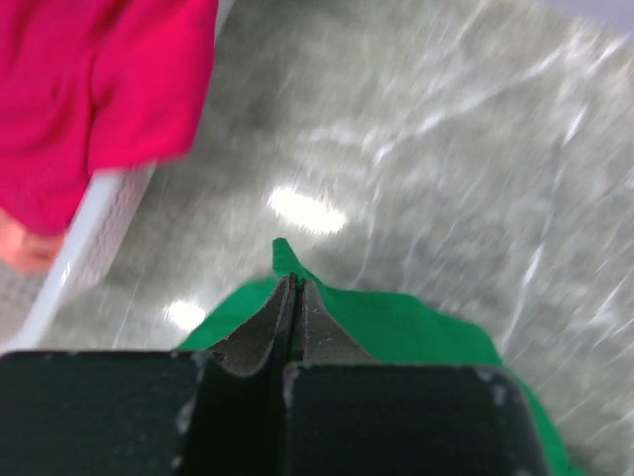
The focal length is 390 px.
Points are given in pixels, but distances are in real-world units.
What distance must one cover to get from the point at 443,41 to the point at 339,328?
0.284 meters

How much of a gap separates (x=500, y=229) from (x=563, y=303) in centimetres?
7.3

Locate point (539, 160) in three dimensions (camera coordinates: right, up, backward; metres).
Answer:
(0.170, 0.061, -0.292)

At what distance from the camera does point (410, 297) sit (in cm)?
30.0

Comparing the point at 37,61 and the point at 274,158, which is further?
the point at 274,158

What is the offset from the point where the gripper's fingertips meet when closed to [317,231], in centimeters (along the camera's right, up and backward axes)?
(0.7, 2.5, -15.7)

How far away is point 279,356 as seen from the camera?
8.0 centimetres

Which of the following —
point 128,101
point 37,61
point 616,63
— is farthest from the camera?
point 616,63

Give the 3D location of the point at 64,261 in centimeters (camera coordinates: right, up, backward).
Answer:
(-13.8, -1.1, -21.1)

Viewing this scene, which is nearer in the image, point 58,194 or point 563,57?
point 58,194

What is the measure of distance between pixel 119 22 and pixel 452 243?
0.255m

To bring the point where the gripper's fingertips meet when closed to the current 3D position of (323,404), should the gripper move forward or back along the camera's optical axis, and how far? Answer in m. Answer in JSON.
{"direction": "back", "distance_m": 0.118}

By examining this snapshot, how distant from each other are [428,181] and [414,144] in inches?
1.23

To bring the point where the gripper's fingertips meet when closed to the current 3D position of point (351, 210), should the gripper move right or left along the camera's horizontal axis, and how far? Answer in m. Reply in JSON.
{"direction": "right", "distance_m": 0.034}

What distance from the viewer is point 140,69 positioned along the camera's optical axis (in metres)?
0.193

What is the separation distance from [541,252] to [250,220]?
226mm

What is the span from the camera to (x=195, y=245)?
31.5 cm

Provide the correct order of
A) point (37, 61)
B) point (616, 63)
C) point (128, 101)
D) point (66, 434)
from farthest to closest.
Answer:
point (616, 63), point (37, 61), point (128, 101), point (66, 434)

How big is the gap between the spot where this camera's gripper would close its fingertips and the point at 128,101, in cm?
13.6

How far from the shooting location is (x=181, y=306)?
1.038ft

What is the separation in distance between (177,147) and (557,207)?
272 millimetres

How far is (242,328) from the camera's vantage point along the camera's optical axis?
94mm

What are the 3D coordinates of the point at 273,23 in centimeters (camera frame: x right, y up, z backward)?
(-3.3, 17.4, -30.9)

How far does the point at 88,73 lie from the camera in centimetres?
20.8

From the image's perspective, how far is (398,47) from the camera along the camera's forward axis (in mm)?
301

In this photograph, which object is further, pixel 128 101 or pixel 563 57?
pixel 563 57

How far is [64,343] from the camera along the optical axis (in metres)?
0.325
